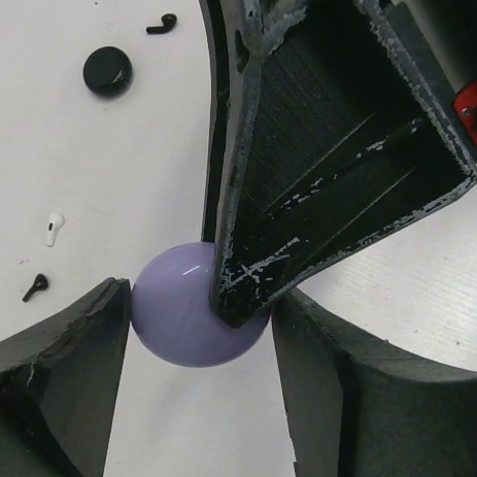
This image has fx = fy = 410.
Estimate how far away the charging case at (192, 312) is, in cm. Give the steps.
Real size ≈ 4.5 cm
Endpoints: (151, 260), (231, 360)
Size in pixels = √((231 - 151)² + (360 - 260)²) = 128 px
Depth = focal length × real size / size in pixels = 410 × 4.5 / 128 = 14.4 cm
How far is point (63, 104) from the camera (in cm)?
41.0
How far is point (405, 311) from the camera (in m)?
0.309
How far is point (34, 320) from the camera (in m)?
0.380
